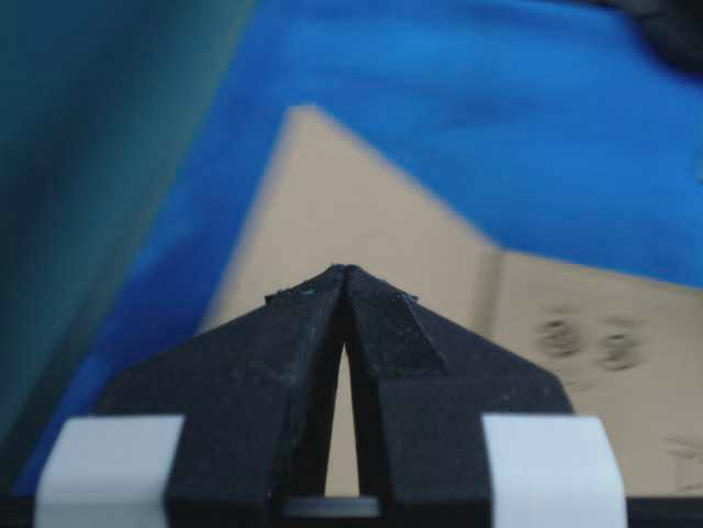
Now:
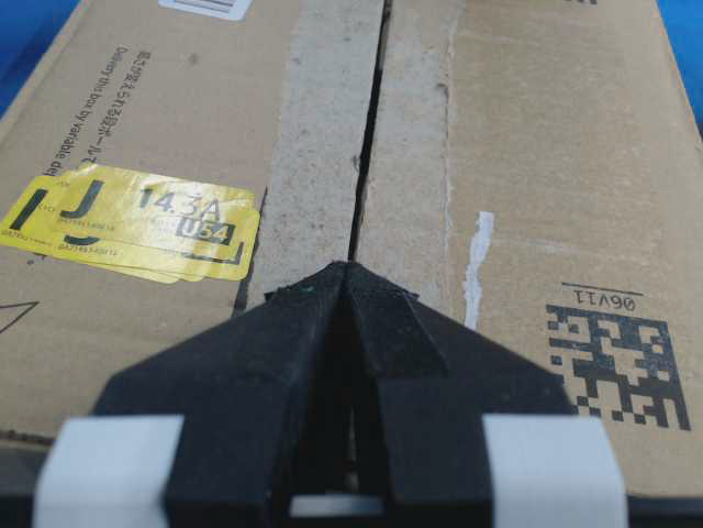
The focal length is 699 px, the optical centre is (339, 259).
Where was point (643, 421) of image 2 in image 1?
out of view
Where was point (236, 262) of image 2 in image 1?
out of view
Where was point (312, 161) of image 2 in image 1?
out of view
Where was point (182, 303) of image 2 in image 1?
out of view
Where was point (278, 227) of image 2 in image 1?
out of view
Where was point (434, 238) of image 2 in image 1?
out of view
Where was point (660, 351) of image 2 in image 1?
out of view
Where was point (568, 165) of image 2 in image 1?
out of view
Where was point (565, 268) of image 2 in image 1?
out of view
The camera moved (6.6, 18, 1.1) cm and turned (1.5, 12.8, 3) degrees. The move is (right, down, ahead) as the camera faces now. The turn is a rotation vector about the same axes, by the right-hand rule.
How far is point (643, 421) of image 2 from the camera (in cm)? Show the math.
In image 1: out of view, so can't triangulate
Depth by eye ≈ 16.5 cm
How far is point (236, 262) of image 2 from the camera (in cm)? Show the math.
In image 1: out of view, so can't triangulate
Depth by eye ≈ 17.4 cm
